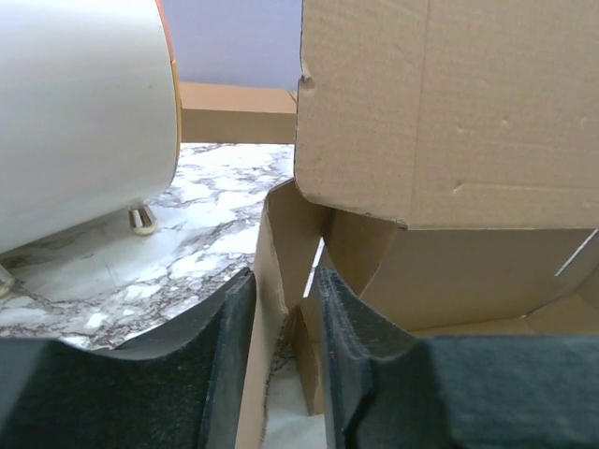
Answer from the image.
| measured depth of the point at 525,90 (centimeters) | 16 |
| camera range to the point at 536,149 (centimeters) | 17 |
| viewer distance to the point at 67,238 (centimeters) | 34 |
